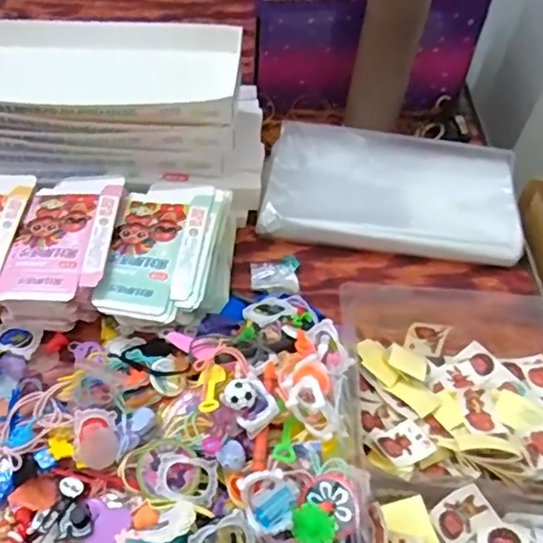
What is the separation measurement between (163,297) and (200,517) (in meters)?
0.180

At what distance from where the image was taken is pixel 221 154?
588mm

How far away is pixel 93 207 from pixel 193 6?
0.570m

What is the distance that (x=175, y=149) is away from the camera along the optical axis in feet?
1.854

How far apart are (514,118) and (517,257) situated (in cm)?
50.2

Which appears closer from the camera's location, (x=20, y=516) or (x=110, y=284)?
(x=20, y=516)

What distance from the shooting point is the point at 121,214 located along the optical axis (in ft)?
1.747

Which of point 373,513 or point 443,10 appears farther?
point 443,10

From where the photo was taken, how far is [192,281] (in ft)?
1.657

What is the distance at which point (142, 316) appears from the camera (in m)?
0.478

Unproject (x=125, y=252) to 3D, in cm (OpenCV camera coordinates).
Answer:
(-13.2, -1.7, 51.4)

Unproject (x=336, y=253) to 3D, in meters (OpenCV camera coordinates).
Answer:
(0.062, -0.018, 0.615)

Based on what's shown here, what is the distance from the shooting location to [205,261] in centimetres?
51.9

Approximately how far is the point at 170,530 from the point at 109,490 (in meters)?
0.057

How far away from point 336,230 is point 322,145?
4.53 inches

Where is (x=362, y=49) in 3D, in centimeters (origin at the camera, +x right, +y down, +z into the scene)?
(8.8, -22.7, 63.3)

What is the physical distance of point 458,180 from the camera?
651mm

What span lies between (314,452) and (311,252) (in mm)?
246

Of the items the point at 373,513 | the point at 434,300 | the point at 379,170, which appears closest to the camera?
the point at 373,513

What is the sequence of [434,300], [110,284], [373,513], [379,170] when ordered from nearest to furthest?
[373,513], [110,284], [434,300], [379,170]

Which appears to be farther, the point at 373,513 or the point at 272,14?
the point at 272,14

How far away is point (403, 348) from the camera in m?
0.522

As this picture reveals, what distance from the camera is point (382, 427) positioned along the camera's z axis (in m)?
0.475
